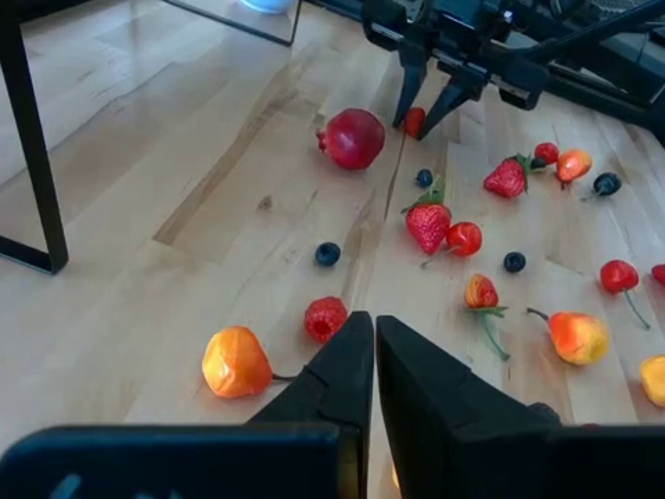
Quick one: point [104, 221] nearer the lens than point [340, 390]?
Nope.

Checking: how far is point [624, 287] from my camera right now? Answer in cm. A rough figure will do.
35 centimetres.

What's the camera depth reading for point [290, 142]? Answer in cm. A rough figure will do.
39 centimetres.

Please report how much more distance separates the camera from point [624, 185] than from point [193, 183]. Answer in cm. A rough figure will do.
18 centimetres.

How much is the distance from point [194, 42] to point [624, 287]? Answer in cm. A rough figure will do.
47 centimetres.

